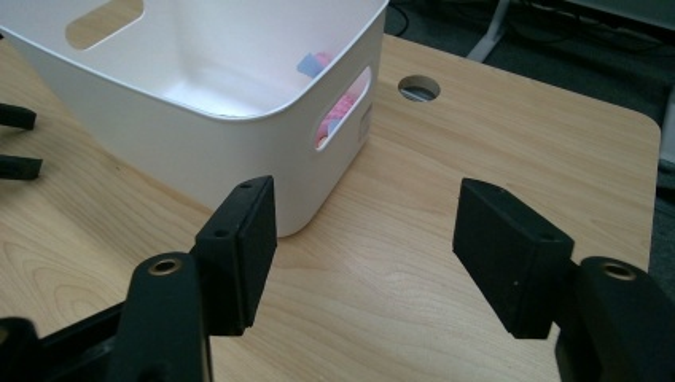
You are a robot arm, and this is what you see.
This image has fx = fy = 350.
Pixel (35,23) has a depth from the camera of 27.3 centimetres.
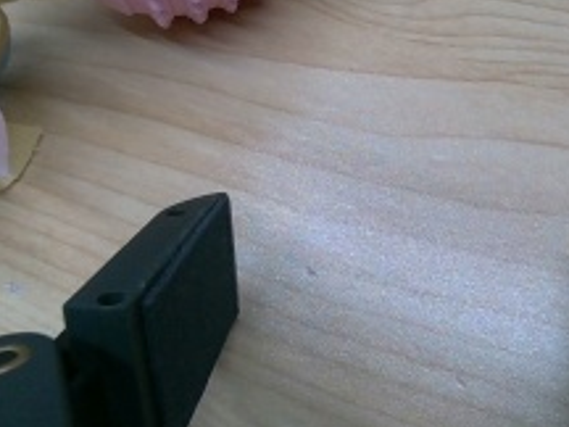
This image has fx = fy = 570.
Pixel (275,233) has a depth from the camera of 11.4 centimetres.
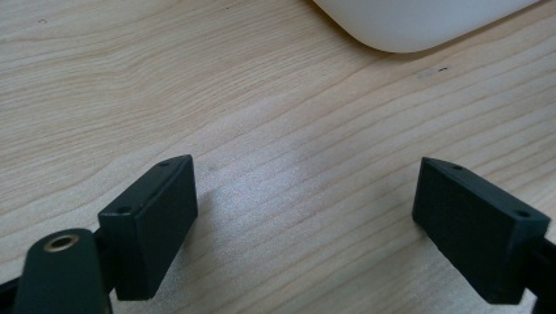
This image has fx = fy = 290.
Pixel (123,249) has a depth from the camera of 6.3 centimetres.
